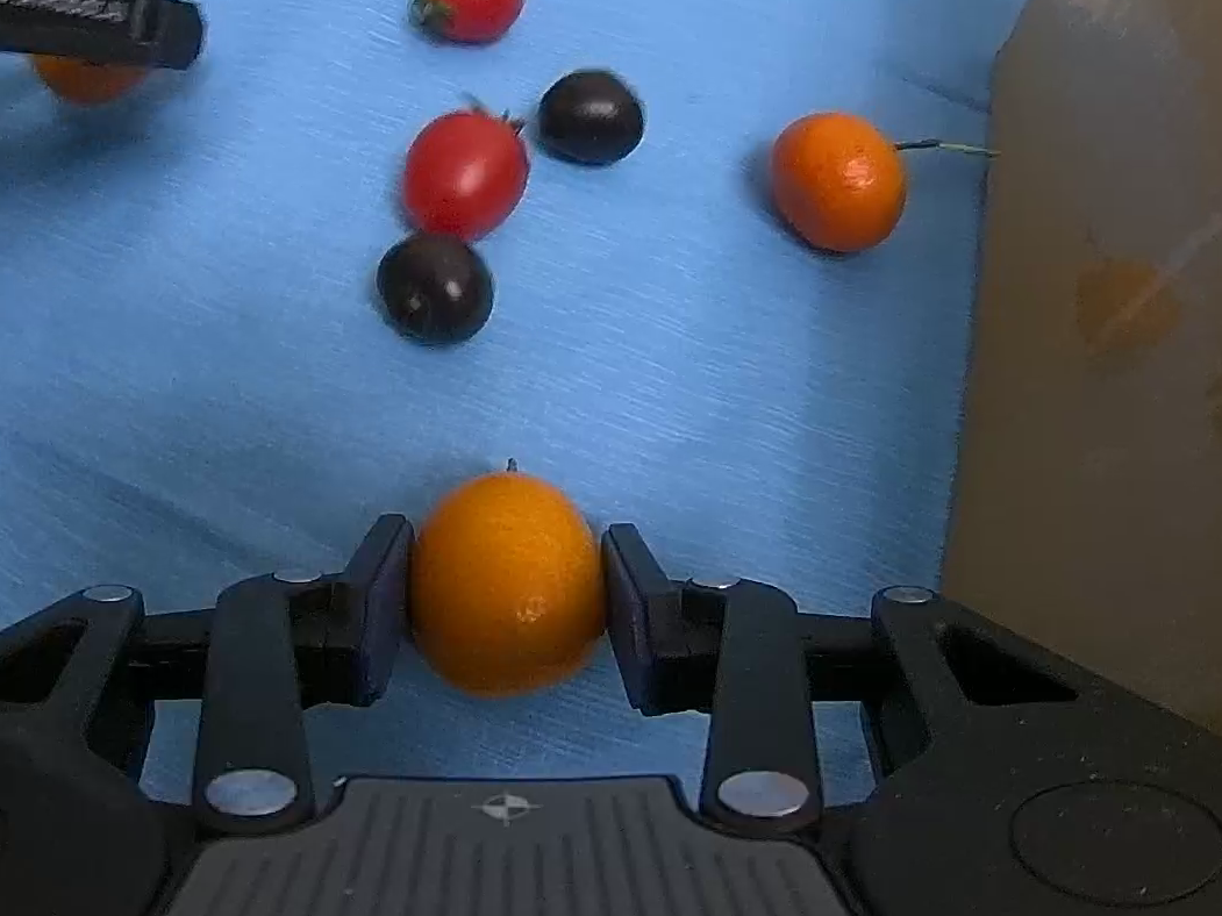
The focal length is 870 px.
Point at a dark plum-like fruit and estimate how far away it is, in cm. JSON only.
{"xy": [591, 119], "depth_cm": 22.9}
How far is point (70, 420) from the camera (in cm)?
18.5
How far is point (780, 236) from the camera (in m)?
0.234
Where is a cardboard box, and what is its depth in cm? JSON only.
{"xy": [1216, 314], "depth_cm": 10.9}
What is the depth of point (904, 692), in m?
0.072
